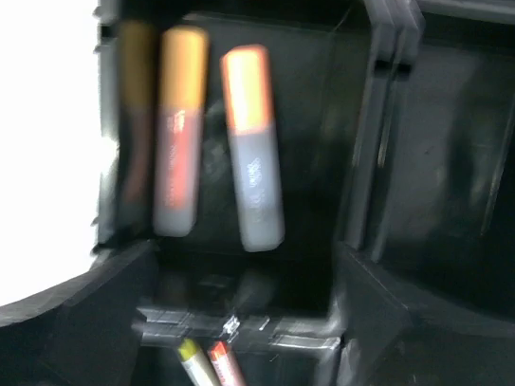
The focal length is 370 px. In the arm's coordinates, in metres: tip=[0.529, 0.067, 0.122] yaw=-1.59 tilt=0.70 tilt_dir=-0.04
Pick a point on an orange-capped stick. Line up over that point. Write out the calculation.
Orange-capped stick: pixel (223, 359)
Going straight down, the gripper lands at: (246, 214)
Gap right in the picture ≈ -0.017 m
Gap up in the picture ≈ -0.106 m
Picture right, in the arm's axes = (cos(yaw), sin(yaw)) = (cos(-1.59), sin(-1.59)) = (-0.019, -1.000)
Picture up, in the arm's axes = (-sin(yaw), cos(yaw)) = (1.000, -0.019)
Move = gap right × picture right + gap up × picture up = -0.017 × (-0.019, -1.000) + (-0.106) × (1.000, -0.019) = (-0.106, 0.019) m
Goal = tip + move = (0.529, 0.067) + (-0.106, 0.019) = (0.423, 0.086) m
Length of the move = √((-0.106)² + 0.019²) = 0.108 m
Lined up before moving (within 0.02 m)? 0.108 ≥ 0.02, so no
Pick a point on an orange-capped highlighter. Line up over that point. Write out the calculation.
Orange-capped highlighter: pixel (246, 73)
Going straight down, the gripper lands at: (246, 214)
Gap right in the picture ≈ -0.001 m
Gap up in the picture ≈ 0.080 m
Picture right, in the arm's axes = (cos(yaw), sin(yaw)) = (cos(-1.59), sin(-1.59)) = (-0.019, -1.000)
Picture up, in the arm's axes = (-sin(yaw), cos(yaw)) = (1.000, -0.019)
Move = gap right × picture right + gap up × picture up = -0.001 × (-0.019, -1.000) + 0.080 × (1.000, -0.019) = (0.080, -0.001) m
Goal = tip + move = (0.529, 0.067) + (0.080, -0.001) = (0.609, 0.066) m
Length of the move = √(0.080² + (-0.001)²) = 0.080 m
Lined up before moving (within 0.02 m)? 0.080 ≥ 0.02, so no
